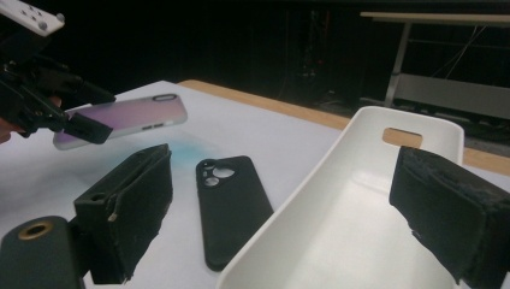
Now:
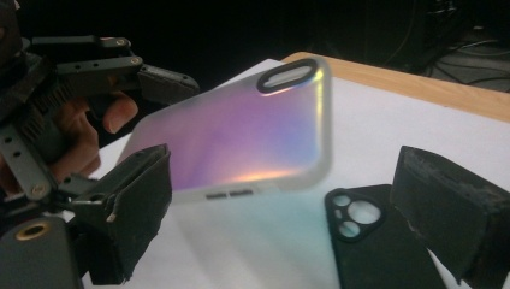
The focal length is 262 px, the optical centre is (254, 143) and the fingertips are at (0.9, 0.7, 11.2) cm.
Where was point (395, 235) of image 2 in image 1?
[241, 182]
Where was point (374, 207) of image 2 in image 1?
[231, 169]
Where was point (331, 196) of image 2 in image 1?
[202, 164]
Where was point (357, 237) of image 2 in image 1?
[215, 186]
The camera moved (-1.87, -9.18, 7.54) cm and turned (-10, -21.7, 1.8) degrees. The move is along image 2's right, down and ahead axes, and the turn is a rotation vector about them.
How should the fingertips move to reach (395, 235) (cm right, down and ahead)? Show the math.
Match in image 1: (241, 182)
Lens distortion: small
Corrected for the turn = (241, 182) rotated by (10, 21.7, -1.8) degrees = (344, 135)
Parallax in y = 135 - 235 = -100 px
Pixels from centre = 135 - 143 = -8 px
Depth = (focal length * move down - pixels from centre * move ahead) / parallax = (262 * (-9.18) - (-8) * 7.54) / (-100) = (-2405.16 - (-60.32)) / (-100) = -2344.84 / (-100) = 23.4 cm
Right of the camera = (x - centre x) * depth / focal length = (395 - 254) * 23.4 / 262 = 12.6 cm
Down from the camera = (y - centre y) * depth / focal length = (235 - 143) * 23.4 / 262 = 8.2 cm
From the fingertips = (right, down, depth) - fingertips = (12.6, 8.2, 23.4) - (0.9, 0.7, 11.2) = (11.7, 7.5, 12.2) cm
Between the fingers? no
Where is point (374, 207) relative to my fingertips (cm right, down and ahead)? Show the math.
Match in image 1: (231, 169)
Lens distortion: small
Corrected for the turn = (231, 169) rotated by (10, 21.7, -1.8) degrees = (333, 122)
Parallax in y = 122 - 207 = -85 px
Pixels from centre = 122 - 143 = -21 px
Depth = (focal length * move down - pixels from centre * move ahead) / parallax = (262 * (-9.18) - (-21) * 7.54) / (-85) = (-2405.16 - (-158.34)) / (-85) = -2246.82 / (-85) = 26.4 cm
Right of the camera = (x - centre x) * depth / focal length = (374 - 254) * 26.4 / 262 = 12.1 cm
Down from the camera = (y - centre y) * depth / focal length = (207 - 143) * 26.4 / 262 = 6.4 cm
From the fingertips = (right, down, depth) - fingertips = (12.1, 6.4, 26.4) - (0.9, 0.7, 11.2) = (11.2, 5.7, 15.2) cm
Between the fingers? no
